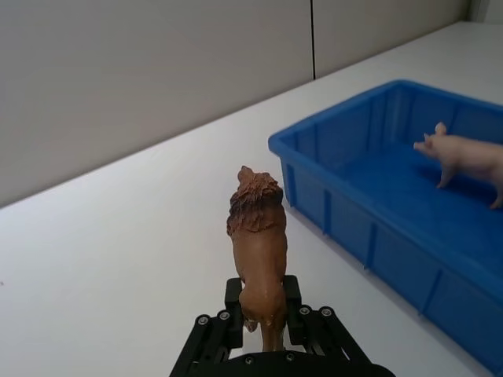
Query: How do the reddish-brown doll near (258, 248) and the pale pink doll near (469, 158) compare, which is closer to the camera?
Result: the reddish-brown doll
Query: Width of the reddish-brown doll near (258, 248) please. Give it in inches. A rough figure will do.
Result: 1 inch
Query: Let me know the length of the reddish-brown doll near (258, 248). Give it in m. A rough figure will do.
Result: 0.08 metres
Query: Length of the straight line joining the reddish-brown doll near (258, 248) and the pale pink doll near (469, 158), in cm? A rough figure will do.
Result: 21 centimetres
